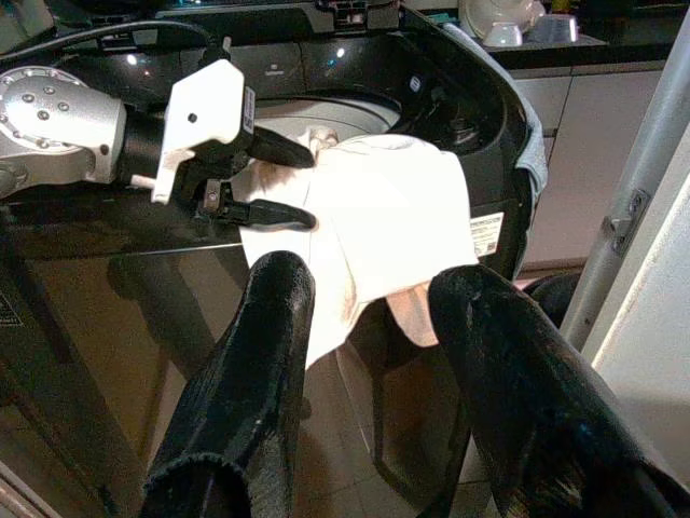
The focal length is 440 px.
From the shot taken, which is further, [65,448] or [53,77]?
[65,448]

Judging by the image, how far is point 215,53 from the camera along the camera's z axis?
0.816 ft

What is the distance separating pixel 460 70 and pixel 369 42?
22.0 cm

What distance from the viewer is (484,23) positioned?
98.0cm

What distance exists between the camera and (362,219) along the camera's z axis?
33.5 cm

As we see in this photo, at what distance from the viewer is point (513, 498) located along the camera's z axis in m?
0.067

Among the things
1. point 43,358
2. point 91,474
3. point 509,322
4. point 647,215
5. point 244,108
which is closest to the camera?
point 509,322

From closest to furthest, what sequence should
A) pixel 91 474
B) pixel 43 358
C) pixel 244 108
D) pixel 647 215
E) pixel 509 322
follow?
1. pixel 509 322
2. pixel 244 108
3. pixel 647 215
4. pixel 43 358
5. pixel 91 474

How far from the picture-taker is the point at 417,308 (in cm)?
38.1

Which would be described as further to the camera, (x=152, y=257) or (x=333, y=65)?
(x=333, y=65)

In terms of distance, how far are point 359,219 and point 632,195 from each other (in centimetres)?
21.1

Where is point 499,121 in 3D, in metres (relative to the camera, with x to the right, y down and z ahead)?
(0.136, -0.113, 0.368)

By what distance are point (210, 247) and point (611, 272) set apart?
1.100 feet

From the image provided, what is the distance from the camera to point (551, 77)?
89.7cm

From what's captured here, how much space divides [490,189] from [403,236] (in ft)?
0.317

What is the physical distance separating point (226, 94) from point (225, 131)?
0.063ft

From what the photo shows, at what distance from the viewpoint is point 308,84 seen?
2.250 ft

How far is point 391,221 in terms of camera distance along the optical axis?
0.333 m

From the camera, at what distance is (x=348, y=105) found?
70.0cm

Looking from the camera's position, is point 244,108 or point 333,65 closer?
point 244,108

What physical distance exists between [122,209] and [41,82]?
0.109 meters

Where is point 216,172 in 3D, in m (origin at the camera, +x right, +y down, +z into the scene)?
(-0.079, -0.052, 0.275)

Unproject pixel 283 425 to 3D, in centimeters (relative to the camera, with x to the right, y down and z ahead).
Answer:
(-0.8, 2.4, 6.1)
